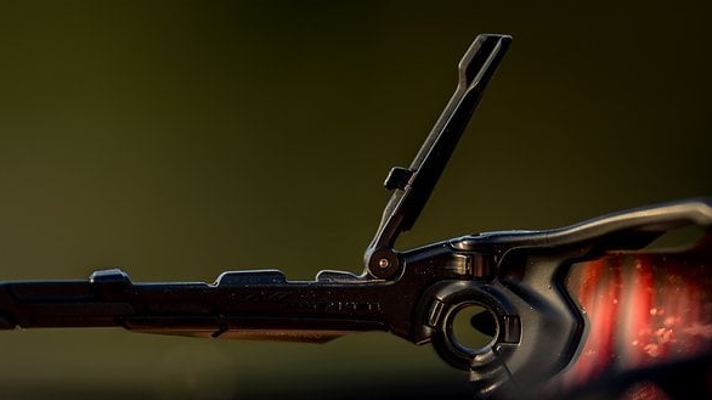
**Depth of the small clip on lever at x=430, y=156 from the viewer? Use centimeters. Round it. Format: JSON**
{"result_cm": 25}

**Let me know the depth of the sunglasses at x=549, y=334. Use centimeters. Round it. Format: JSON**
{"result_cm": 24}

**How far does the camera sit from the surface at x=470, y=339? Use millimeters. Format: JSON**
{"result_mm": 243}

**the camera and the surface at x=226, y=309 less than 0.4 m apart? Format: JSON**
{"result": true}

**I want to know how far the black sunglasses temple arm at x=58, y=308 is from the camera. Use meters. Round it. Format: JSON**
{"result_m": 0.24}

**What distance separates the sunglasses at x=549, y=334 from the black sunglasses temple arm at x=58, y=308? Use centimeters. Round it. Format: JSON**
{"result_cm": 7}

